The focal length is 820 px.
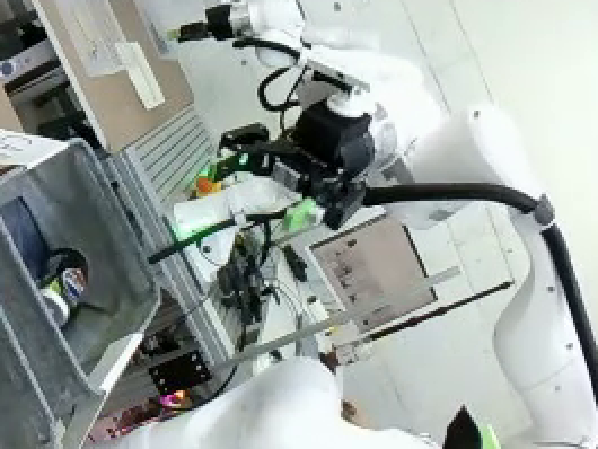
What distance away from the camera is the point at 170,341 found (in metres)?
2.06

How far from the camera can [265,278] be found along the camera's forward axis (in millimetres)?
2386

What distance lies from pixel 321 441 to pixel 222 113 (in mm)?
2524

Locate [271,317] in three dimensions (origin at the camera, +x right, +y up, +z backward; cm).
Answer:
(-7.6, -26.8, -237.5)

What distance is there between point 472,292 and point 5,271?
298.3cm

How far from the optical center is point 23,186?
92.2 centimetres

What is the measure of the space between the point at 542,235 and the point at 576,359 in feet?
0.48

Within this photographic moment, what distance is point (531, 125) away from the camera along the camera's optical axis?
3.42m

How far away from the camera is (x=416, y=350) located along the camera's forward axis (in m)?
3.58

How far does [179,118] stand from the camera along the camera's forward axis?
2.46 metres

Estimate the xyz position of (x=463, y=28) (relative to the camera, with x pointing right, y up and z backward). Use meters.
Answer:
(0.707, 0.814, -3.343)

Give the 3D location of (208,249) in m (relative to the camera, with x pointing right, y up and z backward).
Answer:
(-0.220, -0.061, -2.006)

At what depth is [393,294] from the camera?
2770 mm

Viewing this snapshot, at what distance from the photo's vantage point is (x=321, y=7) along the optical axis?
3.41 metres

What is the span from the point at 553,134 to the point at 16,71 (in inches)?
91.81

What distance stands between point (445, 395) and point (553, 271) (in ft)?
9.39

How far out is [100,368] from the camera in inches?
31.39

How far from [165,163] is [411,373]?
1.87 metres
